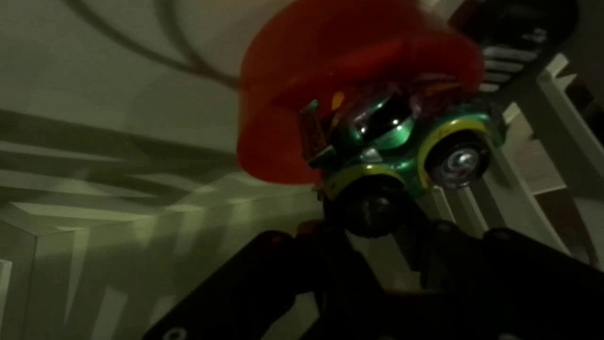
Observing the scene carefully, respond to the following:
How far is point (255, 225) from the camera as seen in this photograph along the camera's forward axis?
1.072 ft

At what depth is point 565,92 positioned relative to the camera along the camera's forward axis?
193mm

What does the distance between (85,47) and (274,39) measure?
8.4cm

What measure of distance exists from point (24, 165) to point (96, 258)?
119 mm

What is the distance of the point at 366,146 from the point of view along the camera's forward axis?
132 mm

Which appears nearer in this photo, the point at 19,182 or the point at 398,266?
the point at 19,182

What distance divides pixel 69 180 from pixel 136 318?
0.404 ft

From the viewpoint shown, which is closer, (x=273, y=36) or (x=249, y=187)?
(x=273, y=36)

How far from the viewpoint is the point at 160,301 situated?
0.289 m

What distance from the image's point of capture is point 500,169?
0.249 meters

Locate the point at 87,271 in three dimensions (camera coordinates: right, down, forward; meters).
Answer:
(-0.187, 0.086, 0.300)

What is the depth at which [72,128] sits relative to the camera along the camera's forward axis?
197mm

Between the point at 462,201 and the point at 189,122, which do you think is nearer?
the point at 189,122

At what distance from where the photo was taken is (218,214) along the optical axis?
0.327 metres

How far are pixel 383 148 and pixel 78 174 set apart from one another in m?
0.216

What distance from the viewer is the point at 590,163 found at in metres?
0.182

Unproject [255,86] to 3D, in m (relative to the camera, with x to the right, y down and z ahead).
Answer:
(-0.020, -0.037, 0.148)

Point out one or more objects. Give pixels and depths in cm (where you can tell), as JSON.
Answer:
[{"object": "red-orange bowl", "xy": [278, 142]}, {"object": "toy car", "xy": [377, 128], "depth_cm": 12.9}]
